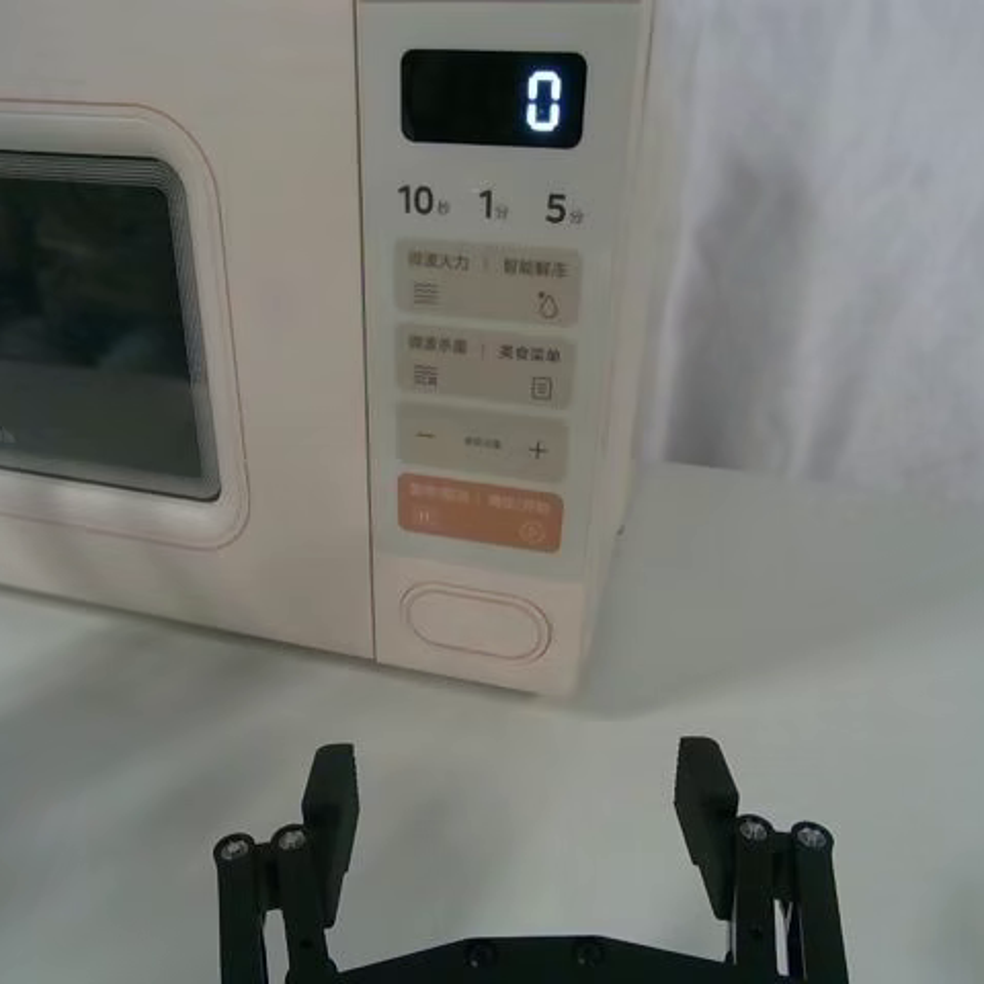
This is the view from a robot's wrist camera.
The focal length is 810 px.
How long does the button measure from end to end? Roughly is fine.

2 in

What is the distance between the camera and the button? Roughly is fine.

12 in

